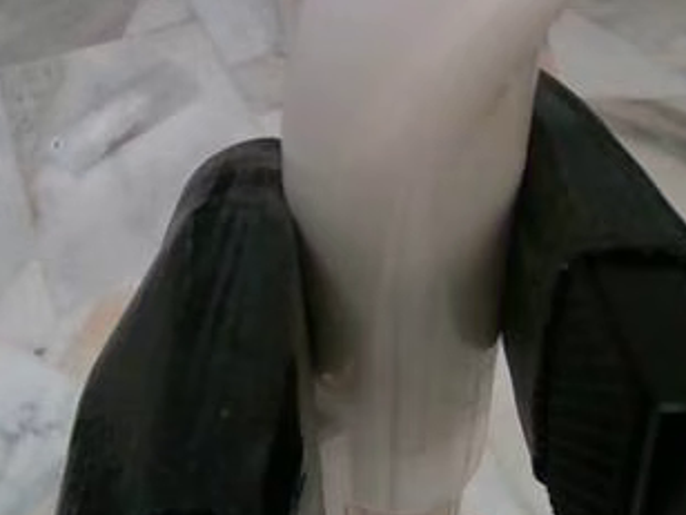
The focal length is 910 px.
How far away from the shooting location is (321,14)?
66 mm

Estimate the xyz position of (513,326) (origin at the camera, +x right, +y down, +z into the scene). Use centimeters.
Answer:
(1.5, 0.6, 8.3)

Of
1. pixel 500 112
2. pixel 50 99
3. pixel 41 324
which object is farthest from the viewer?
pixel 50 99

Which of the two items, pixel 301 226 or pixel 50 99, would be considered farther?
pixel 50 99

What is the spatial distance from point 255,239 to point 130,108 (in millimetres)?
1129

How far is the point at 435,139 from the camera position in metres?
0.065

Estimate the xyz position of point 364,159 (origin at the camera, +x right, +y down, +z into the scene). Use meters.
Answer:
(0.002, -0.007, 0.067)

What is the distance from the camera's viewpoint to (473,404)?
100 millimetres

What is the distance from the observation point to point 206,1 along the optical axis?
4.296 feet

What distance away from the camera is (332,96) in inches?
2.63

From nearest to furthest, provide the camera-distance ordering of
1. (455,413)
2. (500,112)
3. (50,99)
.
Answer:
(500,112)
(455,413)
(50,99)

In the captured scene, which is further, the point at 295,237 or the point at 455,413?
the point at 455,413

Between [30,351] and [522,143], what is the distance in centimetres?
91.0

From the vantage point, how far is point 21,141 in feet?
3.610

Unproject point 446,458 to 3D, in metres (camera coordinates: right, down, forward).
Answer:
(0.011, 0.022, 0.106)

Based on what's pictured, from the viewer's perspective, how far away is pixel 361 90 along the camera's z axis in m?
0.065

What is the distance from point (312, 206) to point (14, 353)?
906 mm

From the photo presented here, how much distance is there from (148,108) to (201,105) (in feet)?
0.230

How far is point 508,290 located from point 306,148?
2.4cm

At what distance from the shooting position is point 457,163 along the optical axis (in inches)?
2.65

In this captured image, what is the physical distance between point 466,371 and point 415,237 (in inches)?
0.94

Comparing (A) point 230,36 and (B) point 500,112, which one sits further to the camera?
(A) point 230,36

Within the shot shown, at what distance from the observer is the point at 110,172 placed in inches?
42.19
